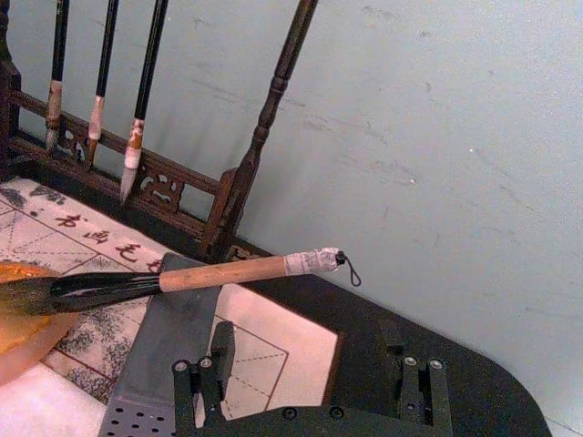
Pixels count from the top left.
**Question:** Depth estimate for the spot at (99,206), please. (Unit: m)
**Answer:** Around 0.402 meters

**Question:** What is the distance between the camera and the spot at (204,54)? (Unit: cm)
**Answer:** Around 39.6 centimeters

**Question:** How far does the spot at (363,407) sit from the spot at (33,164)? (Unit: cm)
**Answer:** Around 43.7 centimeters

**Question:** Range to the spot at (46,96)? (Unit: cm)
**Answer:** Around 46.6 centimeters

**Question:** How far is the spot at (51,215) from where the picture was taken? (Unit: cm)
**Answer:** Around 36.2 centimeters

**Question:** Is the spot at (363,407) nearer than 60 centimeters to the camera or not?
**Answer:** Yes

